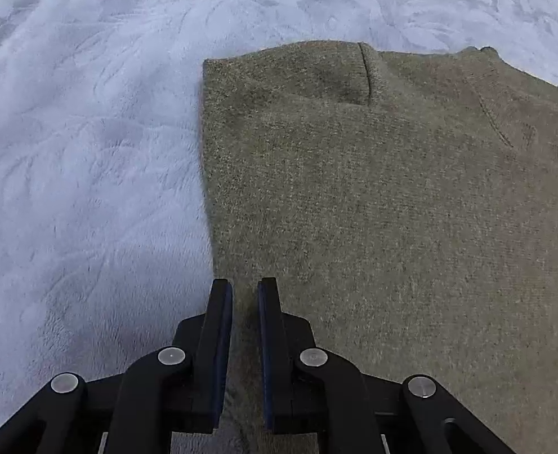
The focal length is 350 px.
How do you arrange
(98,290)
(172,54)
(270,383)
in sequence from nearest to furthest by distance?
(270,383), (98,290), (172,54)

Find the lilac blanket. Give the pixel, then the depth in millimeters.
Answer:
[31, 108], 131 millimeters

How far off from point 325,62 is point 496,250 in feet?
0.440

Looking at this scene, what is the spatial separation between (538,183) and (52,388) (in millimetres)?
257

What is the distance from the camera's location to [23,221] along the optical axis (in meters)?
0.123

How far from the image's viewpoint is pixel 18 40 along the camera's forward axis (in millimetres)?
135

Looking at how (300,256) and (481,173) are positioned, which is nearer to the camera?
(300,256)

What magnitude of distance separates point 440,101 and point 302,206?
108mm

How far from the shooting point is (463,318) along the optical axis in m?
0.148

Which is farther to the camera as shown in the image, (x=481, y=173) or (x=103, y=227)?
(x=481, y=173)

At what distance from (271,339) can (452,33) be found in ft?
0.754

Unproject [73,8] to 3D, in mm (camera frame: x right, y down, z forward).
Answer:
(-116, -124, 143)

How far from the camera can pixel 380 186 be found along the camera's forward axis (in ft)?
0.505

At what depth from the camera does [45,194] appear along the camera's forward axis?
0.419 ft

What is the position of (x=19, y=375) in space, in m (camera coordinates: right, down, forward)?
(-0.111, 0.069, 0.110)

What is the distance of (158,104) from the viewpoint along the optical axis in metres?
0.146

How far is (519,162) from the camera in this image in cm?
17.8

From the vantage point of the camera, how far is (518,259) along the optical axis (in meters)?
0.163
